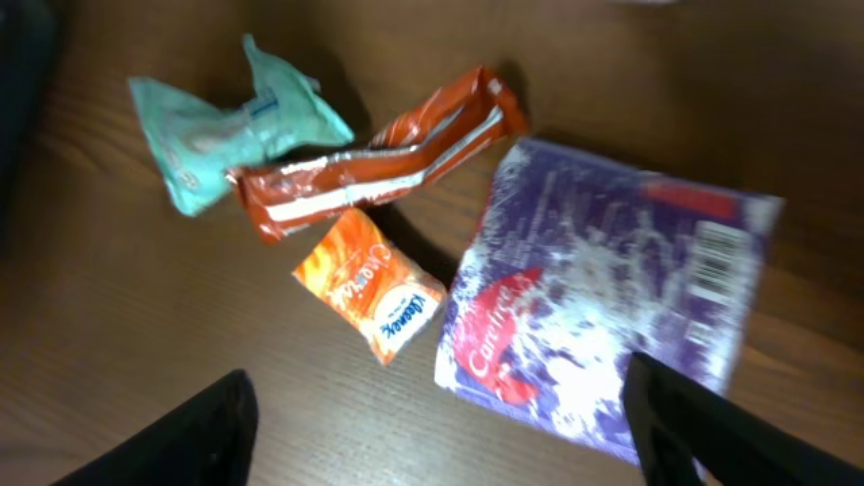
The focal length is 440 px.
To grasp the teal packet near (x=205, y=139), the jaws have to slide left.
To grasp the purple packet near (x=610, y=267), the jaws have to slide right.
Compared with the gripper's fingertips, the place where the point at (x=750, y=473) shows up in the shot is lower.
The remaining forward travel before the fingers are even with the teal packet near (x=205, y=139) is 6.9 in.
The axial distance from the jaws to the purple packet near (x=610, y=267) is 3.6 in.
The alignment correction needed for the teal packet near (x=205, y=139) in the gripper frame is 5.0 in to the left and 0.8 in up.
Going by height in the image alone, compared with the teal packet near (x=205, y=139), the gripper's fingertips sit lower.
